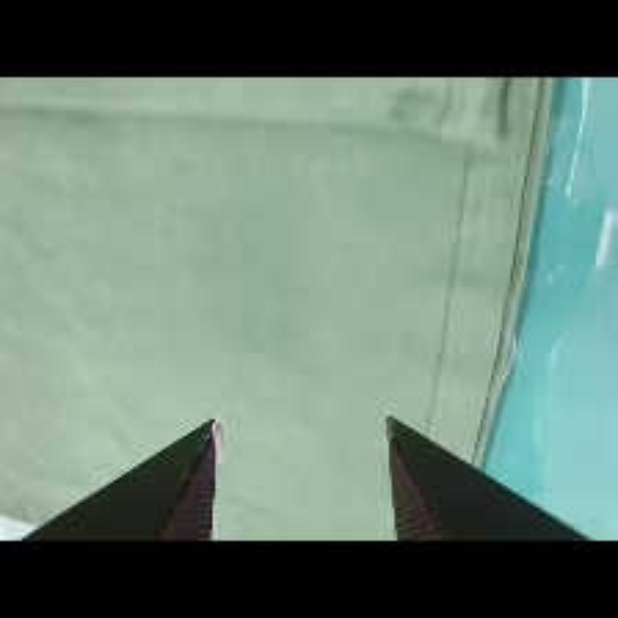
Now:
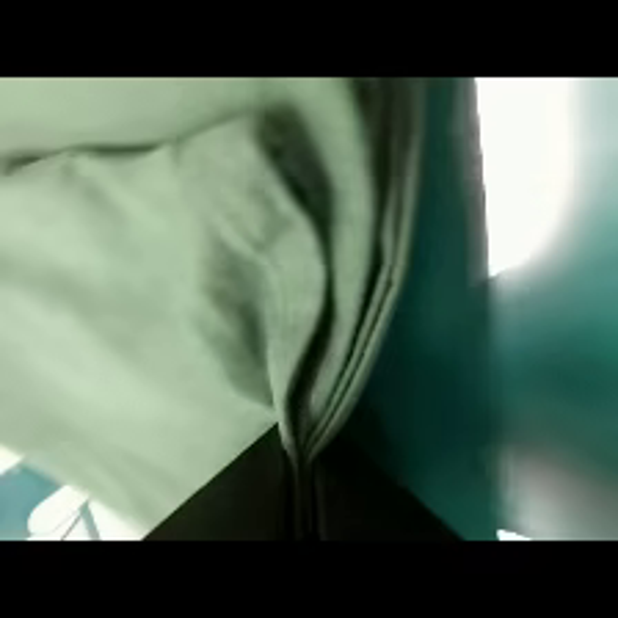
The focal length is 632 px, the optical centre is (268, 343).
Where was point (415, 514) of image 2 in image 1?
on the gripper
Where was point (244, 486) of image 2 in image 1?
on the gripper
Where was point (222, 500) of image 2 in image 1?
on the gripper
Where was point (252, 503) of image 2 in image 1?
on the gripper
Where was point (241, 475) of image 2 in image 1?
on the gripper
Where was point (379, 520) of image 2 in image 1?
on the gripper
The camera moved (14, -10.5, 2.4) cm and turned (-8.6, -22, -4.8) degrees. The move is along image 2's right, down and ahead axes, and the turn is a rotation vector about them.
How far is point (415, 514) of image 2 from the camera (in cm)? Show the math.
Same point in image 1: it moves with the camera, so can't triangulate
Depth by eye ~ 11.0 cm
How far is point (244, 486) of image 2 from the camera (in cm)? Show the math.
Same point in image 1: it moves with the camera, so can't triangulate
Depth by eye ~ 12.3 cm
